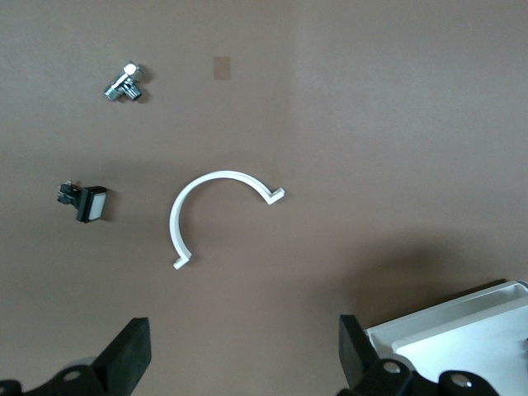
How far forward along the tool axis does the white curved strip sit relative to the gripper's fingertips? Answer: 30 centimeters
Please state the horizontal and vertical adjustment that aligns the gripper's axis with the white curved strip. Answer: 1 centimeter to the right; 4 centimeters up
